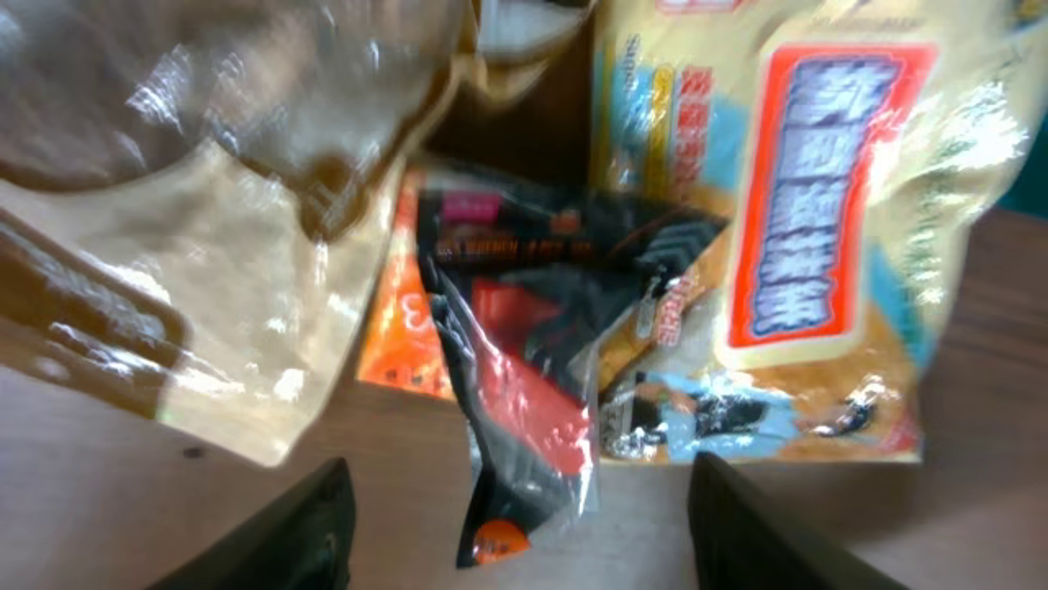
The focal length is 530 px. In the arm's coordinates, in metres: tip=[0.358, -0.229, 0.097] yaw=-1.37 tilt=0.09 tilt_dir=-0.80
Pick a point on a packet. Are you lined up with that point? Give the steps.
Packet: pixel (831, 117)
Where the gripper would land: (508, 334)
Offset right in the picture ≈ 0.085 m
Offset up in the picture ≈ 0.057 m
Picture right, in the arm's axes = (cos(yaw), sin(yaw)) = (cos(-1.37), sin(-1.37)) = (0.199, -0.980)
Picture up, in the arm's axes = (-sin(yaw), cos(yaw)) = (0.980, 0.199)
Move = offset right × picture right + offset up × picture up = 0.085 × (0.199, -0.980) + 0.057 × (0.980, 0.199) = (0.073, -0.072) m
Target = tip + move = (0.358, -0.229) + (0.073, -0.072) = (0.431, -0.301) m
Distance to move = √(0.073² + (-0.072)²) = 0.103 m
Lined up (within 0.02 m)? 0.103 ≥ 0.02, so no
